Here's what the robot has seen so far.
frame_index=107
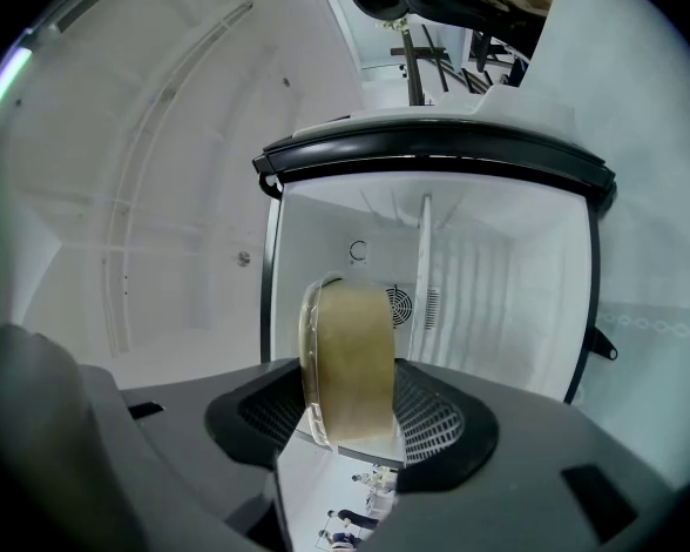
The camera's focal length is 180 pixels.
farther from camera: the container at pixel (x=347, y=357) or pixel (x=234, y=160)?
pixel (x=234, y=160)

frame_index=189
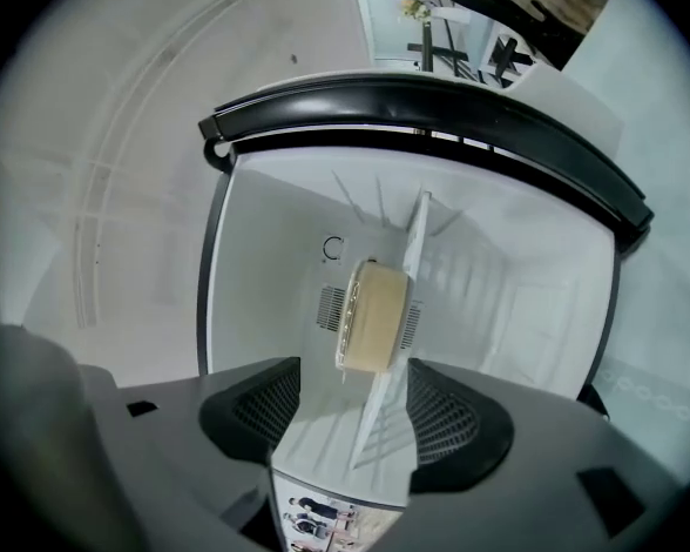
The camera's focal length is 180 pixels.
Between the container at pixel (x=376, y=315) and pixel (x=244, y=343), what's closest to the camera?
the container at pixel (x=376, y=315)

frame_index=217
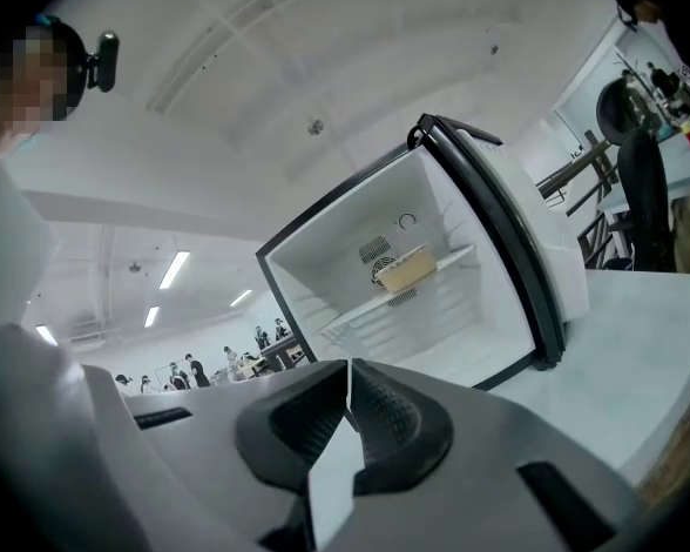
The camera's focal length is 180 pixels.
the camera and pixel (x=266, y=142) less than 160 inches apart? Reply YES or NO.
YES

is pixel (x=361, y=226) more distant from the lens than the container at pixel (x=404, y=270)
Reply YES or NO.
YES

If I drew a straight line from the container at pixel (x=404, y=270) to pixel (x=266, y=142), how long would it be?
98.4 inches

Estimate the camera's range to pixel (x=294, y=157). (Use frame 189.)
5.2 inches

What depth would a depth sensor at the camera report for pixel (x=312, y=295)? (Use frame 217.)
16.2 inches

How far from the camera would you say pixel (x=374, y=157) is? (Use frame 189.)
4.5 inches

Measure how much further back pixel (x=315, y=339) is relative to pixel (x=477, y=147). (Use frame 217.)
5.9 inches

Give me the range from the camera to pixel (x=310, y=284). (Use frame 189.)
13.2 inches

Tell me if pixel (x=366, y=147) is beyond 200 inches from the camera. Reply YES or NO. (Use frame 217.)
NO

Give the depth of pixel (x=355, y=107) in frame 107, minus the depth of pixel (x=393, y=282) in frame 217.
91.5 inches

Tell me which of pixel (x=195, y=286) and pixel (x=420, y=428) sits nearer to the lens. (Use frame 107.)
pixel (x=420, y=428)

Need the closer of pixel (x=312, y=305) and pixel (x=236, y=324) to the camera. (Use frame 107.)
pixel (x=312, y=305)

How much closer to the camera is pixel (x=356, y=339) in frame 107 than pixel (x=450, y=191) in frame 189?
1.7 inches

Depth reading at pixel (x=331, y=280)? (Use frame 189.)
12.9 inches

